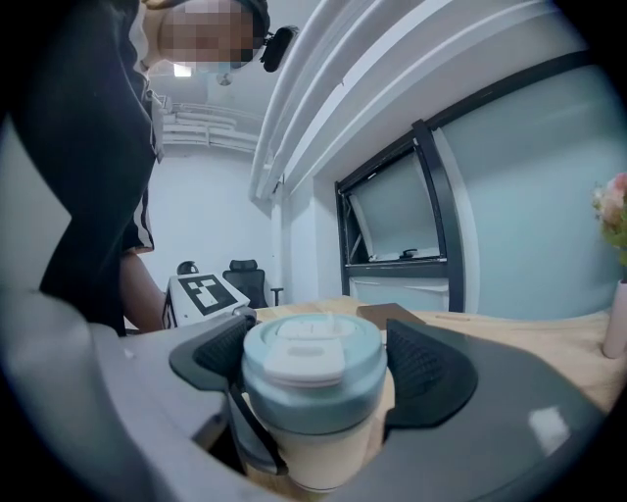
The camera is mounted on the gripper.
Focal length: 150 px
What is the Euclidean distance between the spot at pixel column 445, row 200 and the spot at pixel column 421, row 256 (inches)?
20.8 in.
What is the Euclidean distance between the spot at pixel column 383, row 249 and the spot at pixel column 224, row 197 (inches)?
86.2 in.
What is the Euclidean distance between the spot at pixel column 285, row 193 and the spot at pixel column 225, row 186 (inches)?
37.7 in.
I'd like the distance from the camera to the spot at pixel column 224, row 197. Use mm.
1907 mm.
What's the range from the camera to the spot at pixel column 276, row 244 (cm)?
174.8 cm.
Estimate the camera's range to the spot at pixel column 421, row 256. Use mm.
1001 mm.
